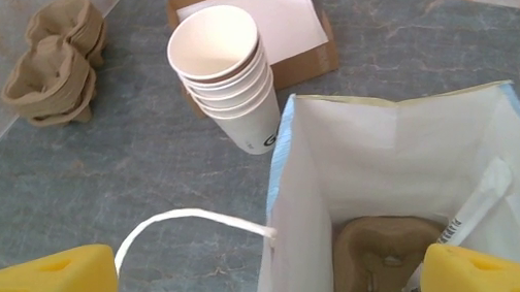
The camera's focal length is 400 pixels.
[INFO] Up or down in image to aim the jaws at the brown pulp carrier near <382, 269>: Down.
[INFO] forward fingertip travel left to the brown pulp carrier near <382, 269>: 0.218 m.
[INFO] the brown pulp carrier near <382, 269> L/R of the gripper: Right.
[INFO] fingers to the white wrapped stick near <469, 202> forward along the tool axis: 0.113 m.
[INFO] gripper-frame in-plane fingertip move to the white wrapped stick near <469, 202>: Right: 0.115 m, down: 0.074 m.
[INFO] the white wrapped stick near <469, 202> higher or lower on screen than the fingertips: Higher.
